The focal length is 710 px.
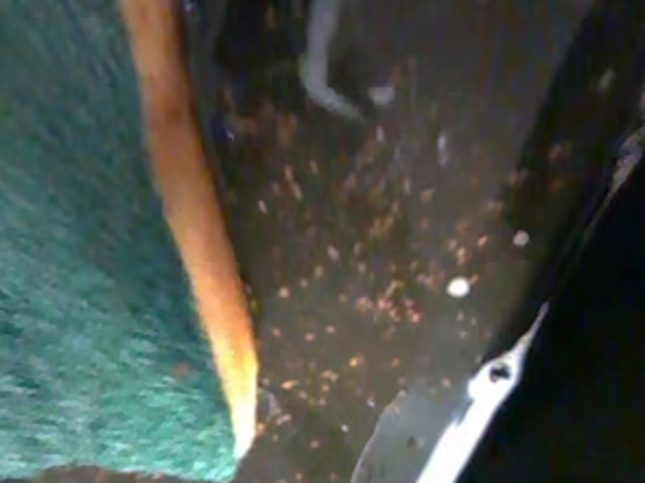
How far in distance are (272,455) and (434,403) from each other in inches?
1.20

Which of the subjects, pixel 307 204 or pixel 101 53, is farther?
pixel 307 204

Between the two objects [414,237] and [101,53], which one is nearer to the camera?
[101,53]

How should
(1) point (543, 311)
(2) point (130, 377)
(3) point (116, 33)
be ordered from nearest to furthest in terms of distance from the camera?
1. (3) point (116, 33)
2. (2) point (130, 377)
3. (1) point (543, 311)

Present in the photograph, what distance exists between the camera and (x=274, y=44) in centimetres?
9.4

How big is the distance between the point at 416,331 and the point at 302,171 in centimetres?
3.5

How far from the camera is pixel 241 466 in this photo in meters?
0.124

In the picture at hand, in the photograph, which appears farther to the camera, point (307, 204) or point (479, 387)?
point (479, 387)

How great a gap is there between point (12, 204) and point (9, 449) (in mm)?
43

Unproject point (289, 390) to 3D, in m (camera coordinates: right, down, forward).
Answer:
(-0.006, 0.025, 0.119)

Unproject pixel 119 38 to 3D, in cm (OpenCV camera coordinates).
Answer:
(-2.4, -2.3, 8.2)

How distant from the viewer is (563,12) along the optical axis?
0.336 ft

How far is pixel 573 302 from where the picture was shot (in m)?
0.121

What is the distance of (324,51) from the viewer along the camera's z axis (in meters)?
0.096

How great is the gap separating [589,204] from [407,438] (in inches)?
2.03

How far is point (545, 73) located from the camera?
0.346 feet

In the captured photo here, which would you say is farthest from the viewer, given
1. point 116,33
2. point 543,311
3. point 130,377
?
point 543,311

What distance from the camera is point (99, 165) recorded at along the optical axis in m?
0.088

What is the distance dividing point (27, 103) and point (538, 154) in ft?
0.241

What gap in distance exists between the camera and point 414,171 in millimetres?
107

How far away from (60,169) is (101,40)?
0.057 feet

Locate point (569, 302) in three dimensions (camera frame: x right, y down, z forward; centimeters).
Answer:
(4.1, 1.0, 12.2)

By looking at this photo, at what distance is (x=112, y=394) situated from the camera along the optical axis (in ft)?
0.341
